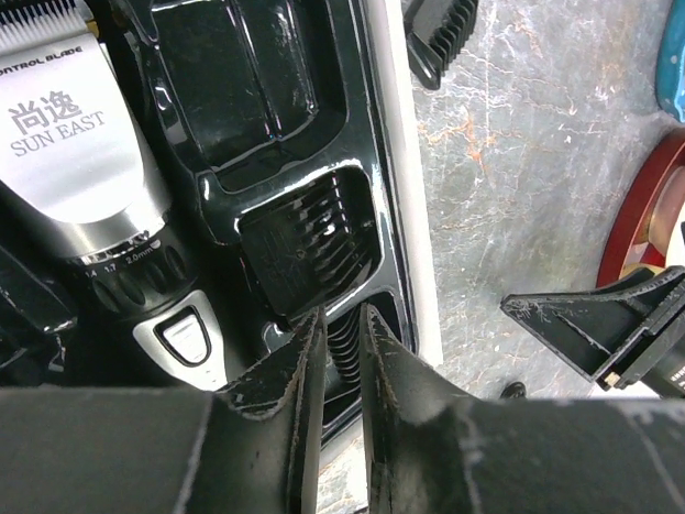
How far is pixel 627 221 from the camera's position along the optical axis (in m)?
0.51

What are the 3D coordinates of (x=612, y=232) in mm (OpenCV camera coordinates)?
(330, -30, 519)

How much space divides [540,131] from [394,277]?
223 millimetres

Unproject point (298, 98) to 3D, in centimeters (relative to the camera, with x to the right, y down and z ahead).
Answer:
(-1.5, -5.3, 14.4)

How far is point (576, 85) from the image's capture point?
1.132 feet

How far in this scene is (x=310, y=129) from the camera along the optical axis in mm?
146

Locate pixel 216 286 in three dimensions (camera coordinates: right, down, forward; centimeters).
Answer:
(-4.2, 1.0, 14.4)

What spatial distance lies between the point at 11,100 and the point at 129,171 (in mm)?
28

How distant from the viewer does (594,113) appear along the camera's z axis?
0.38 meters

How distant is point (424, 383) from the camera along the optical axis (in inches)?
3.16

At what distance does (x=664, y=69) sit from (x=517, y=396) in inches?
14.60

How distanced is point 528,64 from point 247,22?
23.7 cm

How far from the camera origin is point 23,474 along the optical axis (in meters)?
0.03

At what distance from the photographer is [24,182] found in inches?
4.00

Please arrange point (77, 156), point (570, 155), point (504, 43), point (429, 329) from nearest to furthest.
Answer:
point (77, 156) → point (429, 329) → point (504, 43) → point (570, 155)

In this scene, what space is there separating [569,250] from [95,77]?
0.46 m

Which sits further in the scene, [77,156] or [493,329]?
[493,329]

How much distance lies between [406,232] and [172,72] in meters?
0.10

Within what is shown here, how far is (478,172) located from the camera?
0.978ft

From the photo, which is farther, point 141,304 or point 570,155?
point 570,155

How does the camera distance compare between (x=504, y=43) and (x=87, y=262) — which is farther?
(x=504, y=43)

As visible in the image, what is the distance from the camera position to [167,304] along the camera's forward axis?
0.418ft

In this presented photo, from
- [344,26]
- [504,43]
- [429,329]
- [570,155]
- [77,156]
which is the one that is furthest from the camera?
[570,155]
